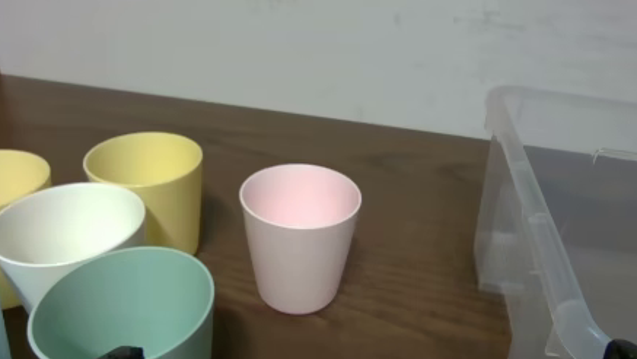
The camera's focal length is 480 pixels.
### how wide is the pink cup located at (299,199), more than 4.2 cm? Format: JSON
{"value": true}

